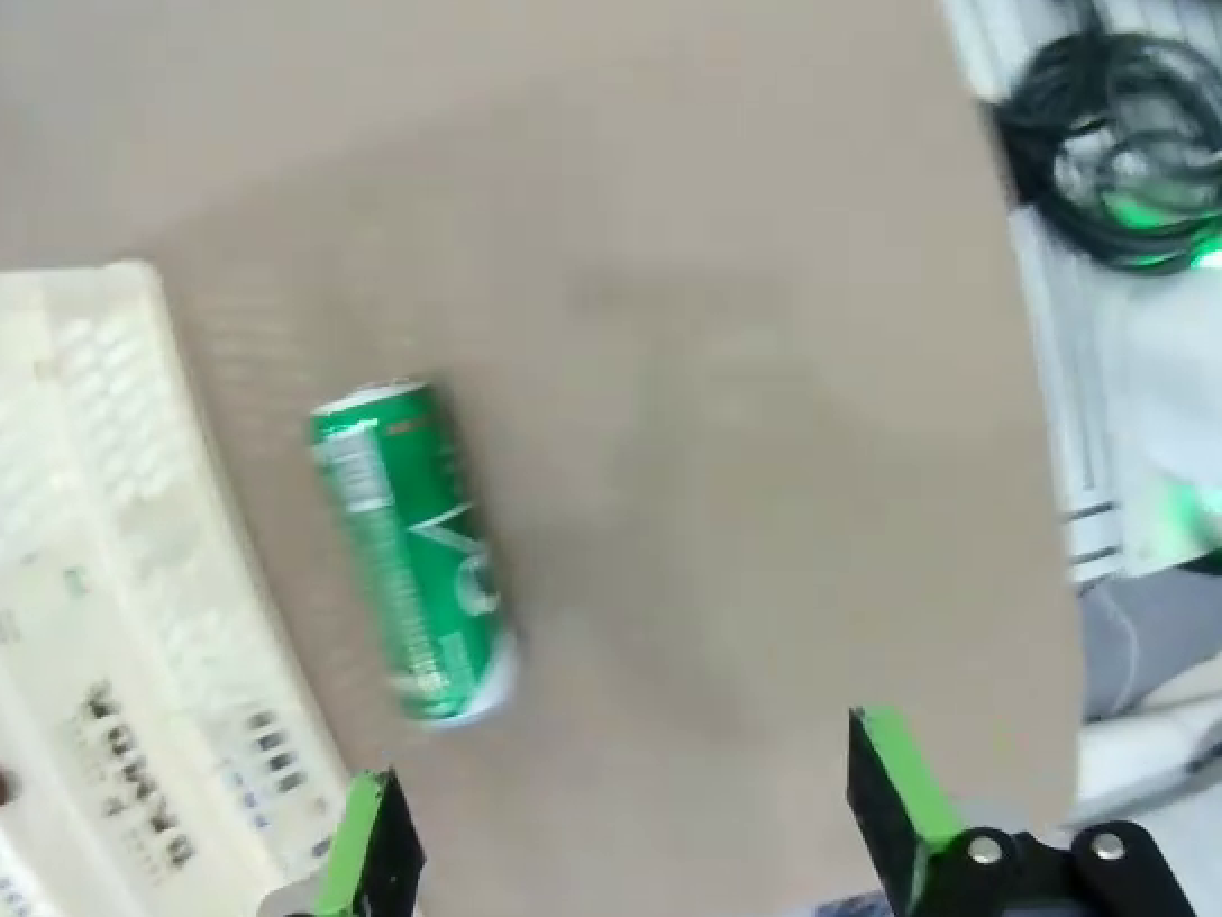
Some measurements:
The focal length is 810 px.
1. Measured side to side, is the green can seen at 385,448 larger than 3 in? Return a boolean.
false
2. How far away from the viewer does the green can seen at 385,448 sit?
about 27.5 cm
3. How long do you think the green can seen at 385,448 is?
about 13.0 cm
